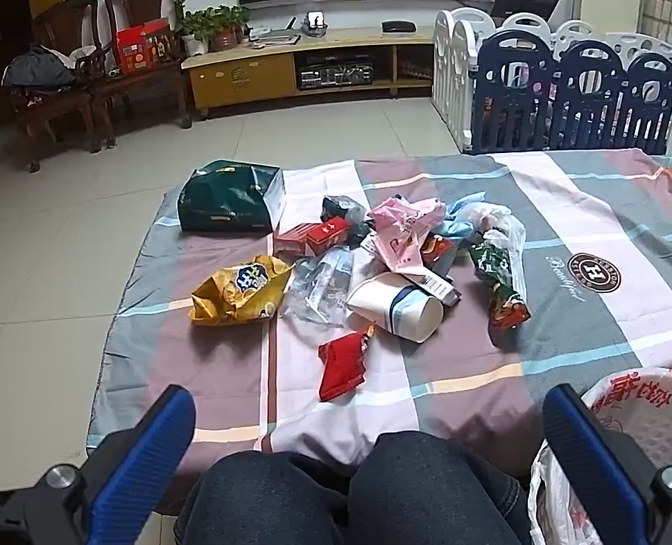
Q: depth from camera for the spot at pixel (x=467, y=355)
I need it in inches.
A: That's 17.4 in.
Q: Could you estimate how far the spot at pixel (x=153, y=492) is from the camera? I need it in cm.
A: 8.4 cm.
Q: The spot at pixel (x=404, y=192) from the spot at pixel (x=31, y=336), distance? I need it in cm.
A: Best guess: 134.5 cm.
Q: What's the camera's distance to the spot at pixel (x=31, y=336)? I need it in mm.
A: About 1211 mm from the camera.
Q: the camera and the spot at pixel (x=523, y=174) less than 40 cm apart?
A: no
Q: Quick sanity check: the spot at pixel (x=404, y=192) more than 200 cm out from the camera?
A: no
